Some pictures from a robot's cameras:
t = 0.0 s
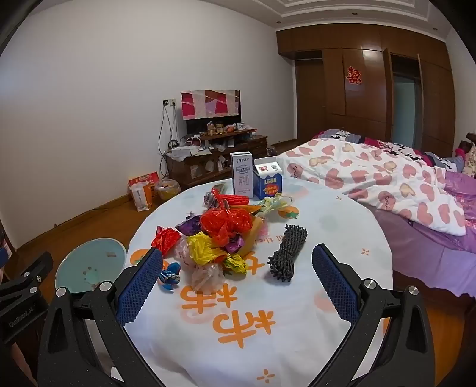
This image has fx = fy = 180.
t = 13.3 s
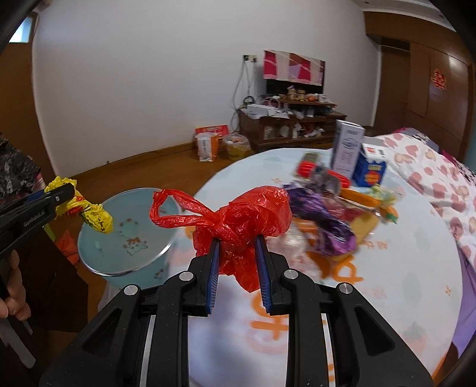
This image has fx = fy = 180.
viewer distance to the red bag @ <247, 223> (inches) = 4.5
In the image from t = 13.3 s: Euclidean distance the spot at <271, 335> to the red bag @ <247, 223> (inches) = 4.9
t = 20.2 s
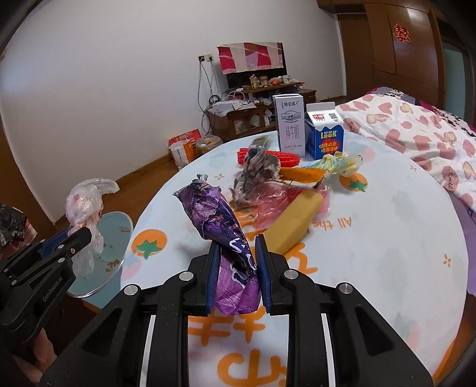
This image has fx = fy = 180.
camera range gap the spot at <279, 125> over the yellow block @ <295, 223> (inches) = 5.4
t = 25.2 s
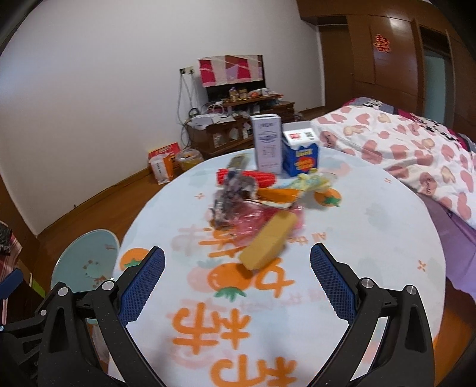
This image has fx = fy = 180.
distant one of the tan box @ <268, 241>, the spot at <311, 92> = spot at <311, 92>
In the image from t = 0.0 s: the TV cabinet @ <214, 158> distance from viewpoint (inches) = 84.8
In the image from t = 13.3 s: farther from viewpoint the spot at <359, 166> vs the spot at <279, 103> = spot at <279, 103>
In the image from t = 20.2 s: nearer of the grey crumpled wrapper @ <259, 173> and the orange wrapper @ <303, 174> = orange wrapper
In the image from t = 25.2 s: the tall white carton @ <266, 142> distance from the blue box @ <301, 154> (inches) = 3.1
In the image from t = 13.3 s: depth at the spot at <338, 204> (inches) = 9.9
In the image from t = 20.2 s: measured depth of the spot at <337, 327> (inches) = 1.9
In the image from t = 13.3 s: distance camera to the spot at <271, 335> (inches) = 5.5
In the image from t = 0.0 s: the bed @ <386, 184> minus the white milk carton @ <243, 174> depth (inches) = 8.1
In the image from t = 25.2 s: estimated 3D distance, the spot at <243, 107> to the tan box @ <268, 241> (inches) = 81.4
